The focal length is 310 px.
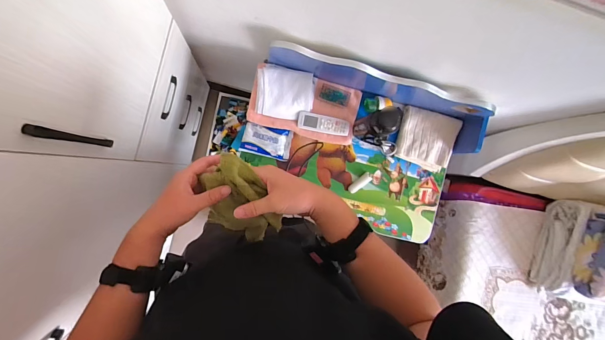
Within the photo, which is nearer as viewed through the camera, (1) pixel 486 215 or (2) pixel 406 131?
(2) pixel 406 131

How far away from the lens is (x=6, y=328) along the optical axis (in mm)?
453

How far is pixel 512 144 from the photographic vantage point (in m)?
0.99

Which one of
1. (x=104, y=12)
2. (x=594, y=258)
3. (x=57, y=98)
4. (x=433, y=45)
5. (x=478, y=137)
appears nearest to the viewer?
(x=57, y=98)

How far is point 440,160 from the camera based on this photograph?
1.00 m

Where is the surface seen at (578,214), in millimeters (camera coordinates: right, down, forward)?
(953, 155, 1082)

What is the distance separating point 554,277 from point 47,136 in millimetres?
1498

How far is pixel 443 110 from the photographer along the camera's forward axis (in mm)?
944

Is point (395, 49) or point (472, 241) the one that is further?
point (472, 241)

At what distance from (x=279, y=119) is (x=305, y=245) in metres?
0.52

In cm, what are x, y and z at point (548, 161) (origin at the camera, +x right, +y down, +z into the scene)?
(75.0, -2.7, 95.5)

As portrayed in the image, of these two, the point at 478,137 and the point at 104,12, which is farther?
the point at 478,137

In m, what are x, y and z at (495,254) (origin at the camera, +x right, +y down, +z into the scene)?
(0.725, 0.317, 1.174)

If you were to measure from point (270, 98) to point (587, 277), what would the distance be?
3.876ft

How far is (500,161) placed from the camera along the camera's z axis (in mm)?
1059

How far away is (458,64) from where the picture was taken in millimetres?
768

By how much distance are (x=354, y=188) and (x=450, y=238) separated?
0.51 m

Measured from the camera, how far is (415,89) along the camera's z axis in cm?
93.4

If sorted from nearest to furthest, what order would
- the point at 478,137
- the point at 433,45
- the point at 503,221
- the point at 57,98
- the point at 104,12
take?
the point at 57,98, the point at 104,12, the point at 433,45, the point at 478,137, the point at 503,221

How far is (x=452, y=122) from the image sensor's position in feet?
3.25

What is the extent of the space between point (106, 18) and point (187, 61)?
1.502 feet

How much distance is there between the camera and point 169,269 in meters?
0.49

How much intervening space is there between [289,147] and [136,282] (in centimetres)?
60.0
